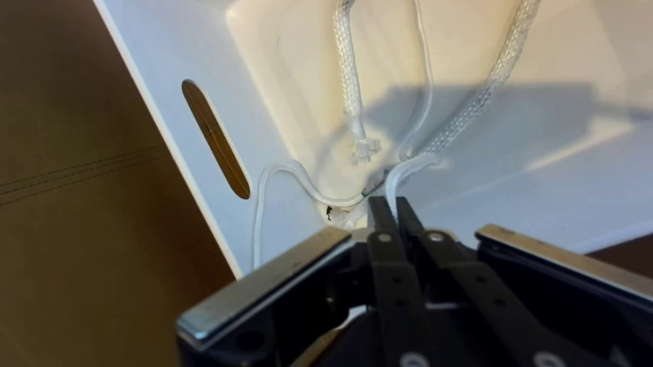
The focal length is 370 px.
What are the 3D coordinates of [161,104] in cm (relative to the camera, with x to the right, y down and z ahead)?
(-10.4, -5.0, 23.7)

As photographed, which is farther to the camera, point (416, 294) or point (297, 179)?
point (297, 179)

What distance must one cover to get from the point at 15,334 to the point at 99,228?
81mm

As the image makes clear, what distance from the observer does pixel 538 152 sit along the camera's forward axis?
1.083ft

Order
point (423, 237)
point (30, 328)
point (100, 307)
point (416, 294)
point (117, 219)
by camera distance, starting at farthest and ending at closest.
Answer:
point (117, 219) > point (100, 307) > point (30, 328) > point (423, 237) > point (416, 294)

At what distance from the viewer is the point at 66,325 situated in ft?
0.716

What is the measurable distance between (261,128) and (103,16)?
0.151 metres

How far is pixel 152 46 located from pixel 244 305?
22.5cm

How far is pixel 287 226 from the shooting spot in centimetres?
31.2

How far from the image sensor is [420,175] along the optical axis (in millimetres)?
355

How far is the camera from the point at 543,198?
339mm

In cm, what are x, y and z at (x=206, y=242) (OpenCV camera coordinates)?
(-10.3, 5.1, 32.5)

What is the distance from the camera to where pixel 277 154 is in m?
0.353

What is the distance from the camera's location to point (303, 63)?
0.358m

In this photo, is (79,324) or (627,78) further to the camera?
(627,78)

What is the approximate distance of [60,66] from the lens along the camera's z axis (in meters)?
0.291
